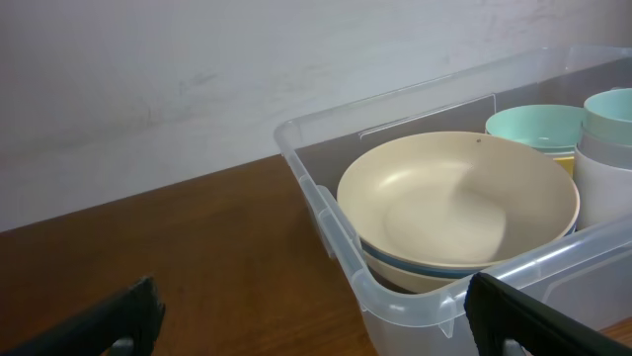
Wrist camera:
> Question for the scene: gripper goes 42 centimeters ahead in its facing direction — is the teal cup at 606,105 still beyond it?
No.
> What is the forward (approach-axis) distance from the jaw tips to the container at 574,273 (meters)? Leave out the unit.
0.044
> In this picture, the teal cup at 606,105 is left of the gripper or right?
right
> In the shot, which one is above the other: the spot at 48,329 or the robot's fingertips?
The robot's fingertips.
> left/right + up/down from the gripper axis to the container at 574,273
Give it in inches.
right: 4.8, then down: 1.3
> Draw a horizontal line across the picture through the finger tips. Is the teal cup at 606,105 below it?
No.
